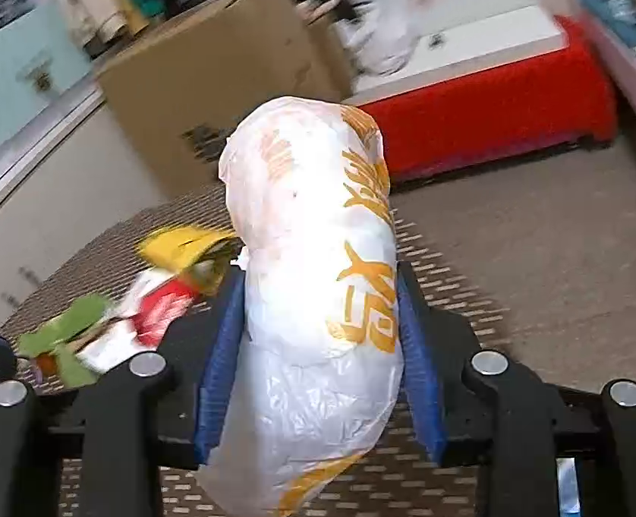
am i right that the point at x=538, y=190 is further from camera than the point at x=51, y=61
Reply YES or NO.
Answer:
YES
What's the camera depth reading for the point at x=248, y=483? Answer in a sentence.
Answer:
In camera coordinates, the point at x=248, y=483 has a depth of 0.10 m.
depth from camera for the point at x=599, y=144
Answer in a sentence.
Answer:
Along the camera's viewing axis, the point at x=599, y=144 is 1.26 m out.
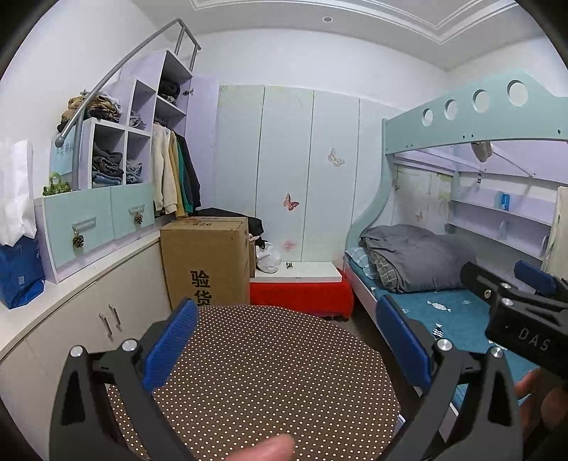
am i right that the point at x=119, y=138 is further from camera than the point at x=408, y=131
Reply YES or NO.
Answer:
NO
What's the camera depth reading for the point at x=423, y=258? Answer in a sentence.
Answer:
In camera coordinates, the point at x=423, y=258 has a depth of 1.22 m.
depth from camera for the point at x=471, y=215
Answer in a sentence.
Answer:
Along the camera's viewing axis, the point at x=471, y=215 is 1.48 m out.
